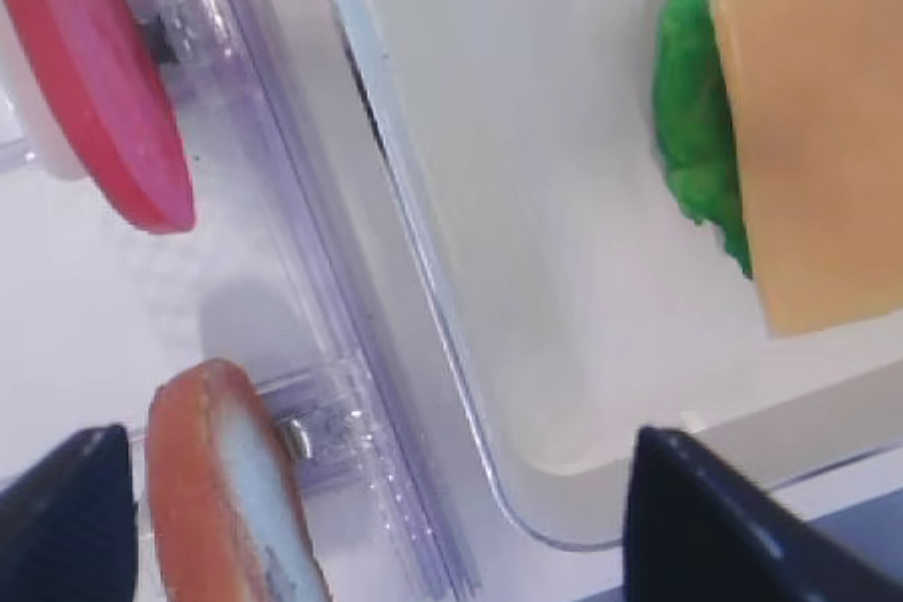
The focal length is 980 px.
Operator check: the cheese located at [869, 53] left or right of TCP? Right.
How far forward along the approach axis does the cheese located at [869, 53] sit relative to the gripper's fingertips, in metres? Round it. 0.11 m.
